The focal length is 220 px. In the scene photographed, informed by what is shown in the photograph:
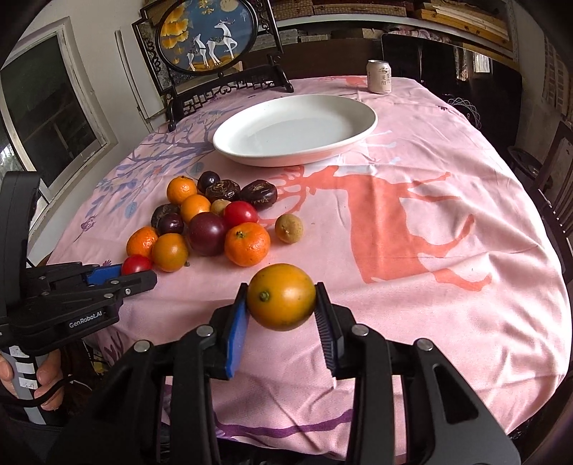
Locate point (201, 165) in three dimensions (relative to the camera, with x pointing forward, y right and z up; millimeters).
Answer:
(328, -133, 110)

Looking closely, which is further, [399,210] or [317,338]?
[399,210]

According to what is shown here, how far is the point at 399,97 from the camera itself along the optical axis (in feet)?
1.264

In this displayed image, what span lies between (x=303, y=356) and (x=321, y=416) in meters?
0.043

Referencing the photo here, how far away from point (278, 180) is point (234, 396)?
225 millimetres

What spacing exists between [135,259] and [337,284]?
178mm

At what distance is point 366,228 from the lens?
186 mm

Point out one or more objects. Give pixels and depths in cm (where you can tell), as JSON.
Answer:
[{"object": "smooth yellow-orange fruit", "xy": [281, 296], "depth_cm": 9.6}, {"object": "lone longan", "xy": [288, 228], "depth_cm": 18.1}, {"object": "dark stand", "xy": [211, 39]}, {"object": "drink can", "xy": [379, 76], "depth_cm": 40.1}]

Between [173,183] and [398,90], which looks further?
[398,90]

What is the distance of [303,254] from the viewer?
7.20 inches

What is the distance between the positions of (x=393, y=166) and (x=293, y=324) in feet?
0.735

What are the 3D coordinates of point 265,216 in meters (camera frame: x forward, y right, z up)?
(0.222, -0.018, 0.017)

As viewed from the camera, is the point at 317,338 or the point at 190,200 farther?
the point at 190,200

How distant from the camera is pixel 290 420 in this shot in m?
0.097

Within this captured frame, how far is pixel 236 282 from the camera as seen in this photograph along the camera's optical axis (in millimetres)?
177

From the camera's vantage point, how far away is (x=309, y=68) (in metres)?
0.990

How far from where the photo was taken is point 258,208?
22.2 centimetres

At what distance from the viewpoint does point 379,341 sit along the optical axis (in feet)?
0.218
